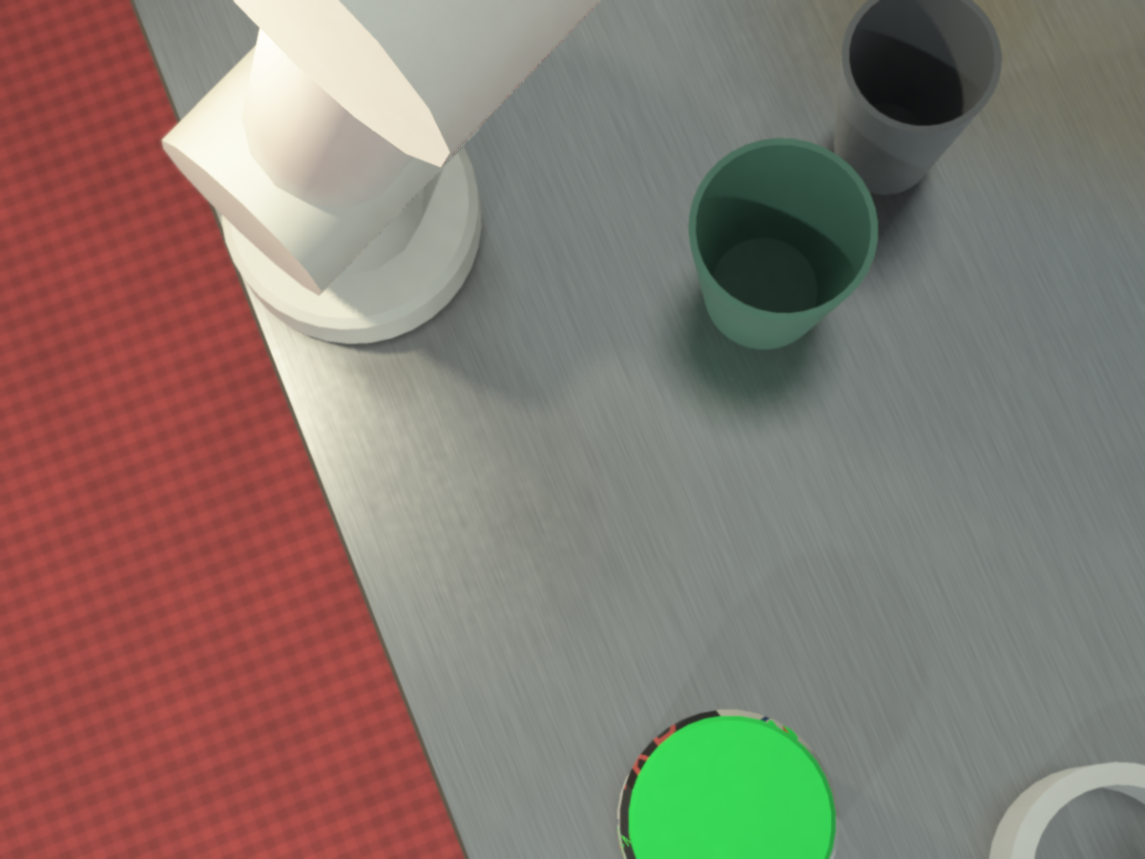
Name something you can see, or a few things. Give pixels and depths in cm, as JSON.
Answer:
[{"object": "cup", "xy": [911, 86], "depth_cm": 93.6}]

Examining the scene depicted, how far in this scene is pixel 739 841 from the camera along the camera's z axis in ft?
2.57

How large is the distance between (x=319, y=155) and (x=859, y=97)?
0.27 metres

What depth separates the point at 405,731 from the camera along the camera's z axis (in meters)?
1.62

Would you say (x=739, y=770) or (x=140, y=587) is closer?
(x=739, y=770)

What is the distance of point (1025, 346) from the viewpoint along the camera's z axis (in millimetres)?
939

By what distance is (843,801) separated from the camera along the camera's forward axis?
0.90 metres

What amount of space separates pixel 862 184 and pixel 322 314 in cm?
24.3

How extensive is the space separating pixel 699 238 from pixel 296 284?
182mm

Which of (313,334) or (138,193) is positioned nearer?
(313,334)

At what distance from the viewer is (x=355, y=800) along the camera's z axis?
160.7 centimetres

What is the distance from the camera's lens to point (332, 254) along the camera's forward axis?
80.9cm

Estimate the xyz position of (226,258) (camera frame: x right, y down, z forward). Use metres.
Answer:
(-0.285, -0.141, 1.694)

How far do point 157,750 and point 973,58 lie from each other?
0.98m

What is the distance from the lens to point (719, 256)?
3.084 ft

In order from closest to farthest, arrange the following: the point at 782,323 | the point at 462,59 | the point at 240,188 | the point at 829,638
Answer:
1. the point at 462,59
2. the point at 240,188
3. the point at 782,323
4. the point at 829,638

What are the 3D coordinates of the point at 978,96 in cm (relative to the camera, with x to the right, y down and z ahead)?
(17.0, -13.9, 86.2)

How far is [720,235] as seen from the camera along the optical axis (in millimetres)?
919
